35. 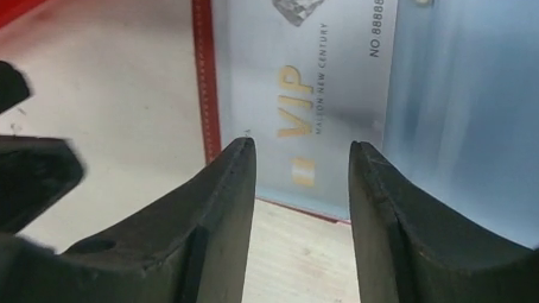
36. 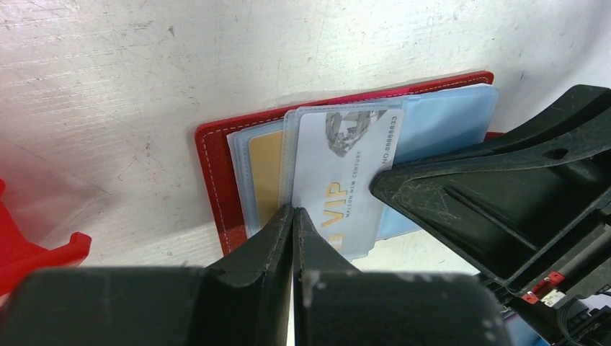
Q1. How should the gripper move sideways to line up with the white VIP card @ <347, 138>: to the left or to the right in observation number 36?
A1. Right.

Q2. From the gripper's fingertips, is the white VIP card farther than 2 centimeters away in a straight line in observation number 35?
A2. Yes.

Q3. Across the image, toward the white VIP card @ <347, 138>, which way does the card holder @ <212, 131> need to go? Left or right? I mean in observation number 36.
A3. Right.

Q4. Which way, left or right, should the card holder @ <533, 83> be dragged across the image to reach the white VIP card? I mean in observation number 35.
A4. Left.

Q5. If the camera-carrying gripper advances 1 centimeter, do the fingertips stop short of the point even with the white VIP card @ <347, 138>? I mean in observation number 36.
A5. Yes.

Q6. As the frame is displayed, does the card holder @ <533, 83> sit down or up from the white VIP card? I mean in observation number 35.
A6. Down.

